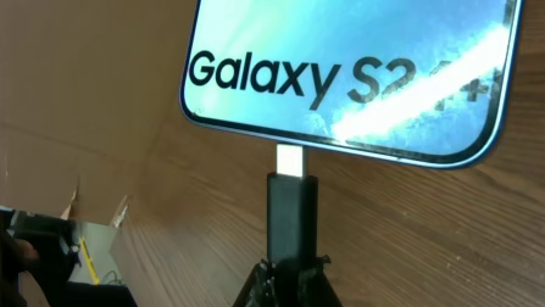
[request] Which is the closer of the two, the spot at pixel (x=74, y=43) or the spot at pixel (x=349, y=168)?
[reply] the spot at pixel (x=349, y=168)
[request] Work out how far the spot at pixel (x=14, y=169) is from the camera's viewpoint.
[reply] 0.775 metres
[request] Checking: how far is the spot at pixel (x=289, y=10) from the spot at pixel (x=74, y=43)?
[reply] 0.798 metres
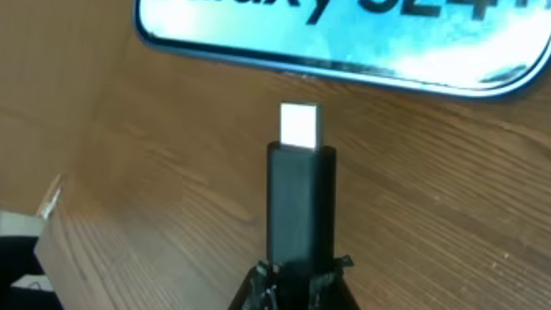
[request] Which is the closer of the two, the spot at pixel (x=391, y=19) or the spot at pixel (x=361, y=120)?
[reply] the spot at pixel (x=391, y=19)
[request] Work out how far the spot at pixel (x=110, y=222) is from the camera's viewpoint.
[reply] 0.756 metres
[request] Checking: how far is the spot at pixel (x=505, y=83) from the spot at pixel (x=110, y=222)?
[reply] 0.742 metres
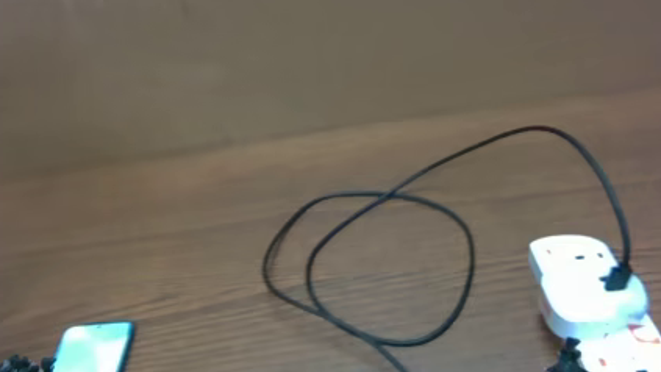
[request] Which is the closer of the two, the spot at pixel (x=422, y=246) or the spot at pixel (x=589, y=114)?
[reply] the spot at pixel (x=422, y=246)
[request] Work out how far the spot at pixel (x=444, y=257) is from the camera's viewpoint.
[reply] 0.508 metres
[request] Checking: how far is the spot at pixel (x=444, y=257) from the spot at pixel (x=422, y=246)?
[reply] 0.026 metres
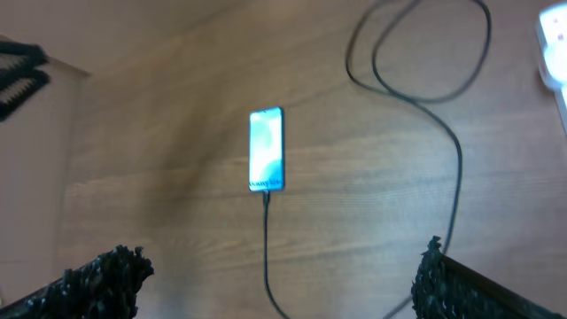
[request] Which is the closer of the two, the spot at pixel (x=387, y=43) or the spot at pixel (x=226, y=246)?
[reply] the spot at pixel (x=387, y=43)
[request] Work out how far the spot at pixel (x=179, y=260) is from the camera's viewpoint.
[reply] 0.619 metres
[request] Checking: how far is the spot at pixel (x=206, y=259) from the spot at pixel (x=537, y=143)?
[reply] 0.570 metres
